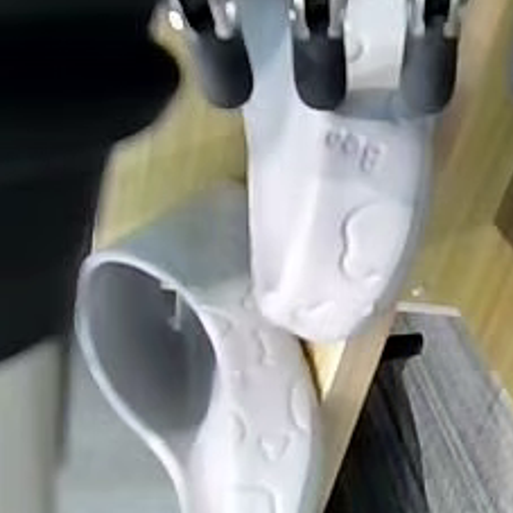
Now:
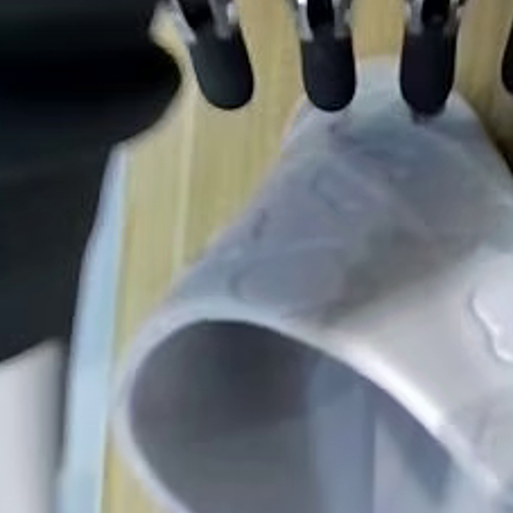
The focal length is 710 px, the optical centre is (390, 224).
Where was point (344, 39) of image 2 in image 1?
on the gripper
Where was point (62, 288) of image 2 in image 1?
on the gripper
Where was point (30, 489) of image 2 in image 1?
on the gripper
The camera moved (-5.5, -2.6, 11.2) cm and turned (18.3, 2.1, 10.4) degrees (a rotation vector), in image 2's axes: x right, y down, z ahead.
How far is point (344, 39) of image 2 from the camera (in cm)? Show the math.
Same point in image 1: it moves with the camera, so can't triangulate
Depth ≈ 14.4 cm
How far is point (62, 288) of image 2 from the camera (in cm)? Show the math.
Same point in image 1: it moves with the camera, so can't triangulate
Depth ≈ 6.6 cm
